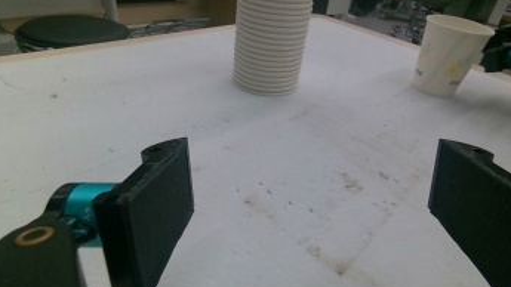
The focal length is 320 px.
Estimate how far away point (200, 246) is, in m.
0.172
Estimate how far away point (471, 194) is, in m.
0.087
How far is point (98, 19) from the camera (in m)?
1.106
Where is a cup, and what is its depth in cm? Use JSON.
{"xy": [456, 37], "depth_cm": 34.1}
